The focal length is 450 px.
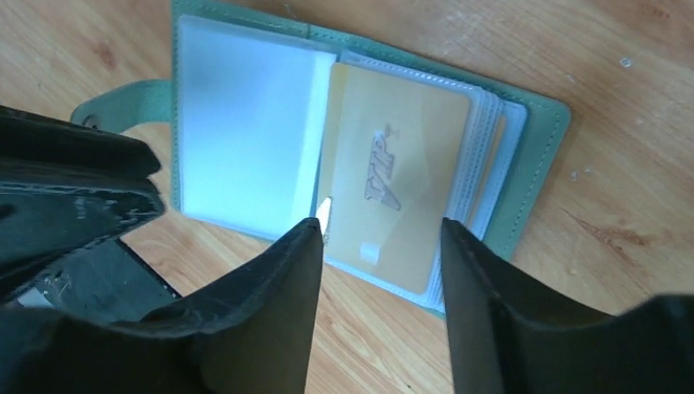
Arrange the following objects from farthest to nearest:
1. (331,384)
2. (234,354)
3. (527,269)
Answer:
(331,384) > (527,269) > (234,354)

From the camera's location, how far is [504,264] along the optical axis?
0.100 meters

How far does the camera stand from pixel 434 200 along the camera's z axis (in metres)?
0.167

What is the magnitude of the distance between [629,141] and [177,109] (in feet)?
0.555

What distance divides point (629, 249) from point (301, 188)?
0.423ft

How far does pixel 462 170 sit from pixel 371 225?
0.047 meters

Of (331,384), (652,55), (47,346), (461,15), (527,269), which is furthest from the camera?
(331,384)

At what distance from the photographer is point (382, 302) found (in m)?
0.216

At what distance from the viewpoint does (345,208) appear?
18.9 cm

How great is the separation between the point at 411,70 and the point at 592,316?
0.107m

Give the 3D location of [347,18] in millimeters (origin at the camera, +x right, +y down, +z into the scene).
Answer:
(0, -69, 172)

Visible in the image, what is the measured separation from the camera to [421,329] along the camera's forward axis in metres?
0.210

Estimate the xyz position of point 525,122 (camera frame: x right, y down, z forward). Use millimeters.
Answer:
(61, -26, 148)

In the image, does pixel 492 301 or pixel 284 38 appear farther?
pixel 284 38

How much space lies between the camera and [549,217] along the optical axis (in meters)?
0.160

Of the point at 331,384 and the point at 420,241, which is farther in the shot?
the point at 331,384

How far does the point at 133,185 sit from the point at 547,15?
0.136 m

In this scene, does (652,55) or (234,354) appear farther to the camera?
(652,55)

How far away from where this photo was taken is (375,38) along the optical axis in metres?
0.169

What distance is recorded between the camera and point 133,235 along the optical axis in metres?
0.301

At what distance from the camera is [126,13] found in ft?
0.756

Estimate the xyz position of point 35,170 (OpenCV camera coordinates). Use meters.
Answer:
(-0.078, -0.007, 0.117)

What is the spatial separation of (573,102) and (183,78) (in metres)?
0.143
